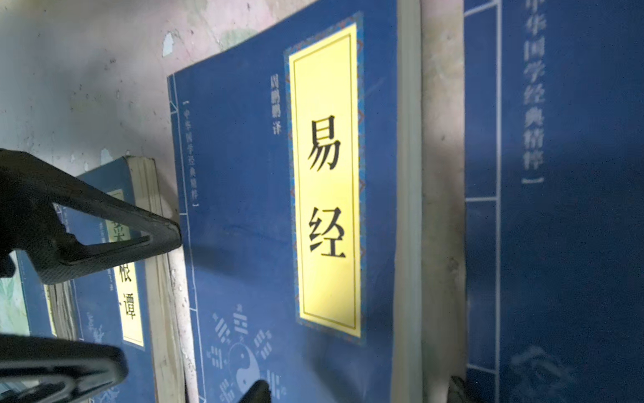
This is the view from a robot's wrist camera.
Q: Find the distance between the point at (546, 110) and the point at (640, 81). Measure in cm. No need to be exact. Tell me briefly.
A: The distance separating the point at (546, 110) and the point at (640, 81) is roughly 2 centimeters.
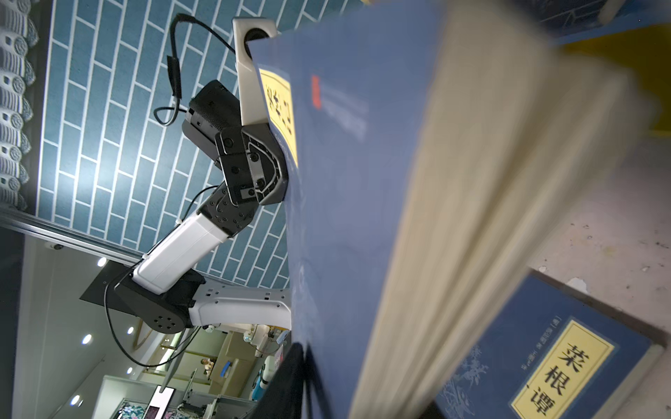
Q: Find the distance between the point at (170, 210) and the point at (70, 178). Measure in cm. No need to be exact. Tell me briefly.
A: The distance separating the point at (170, 210) and the point at (70, 178) is roughly 23 centimeters.
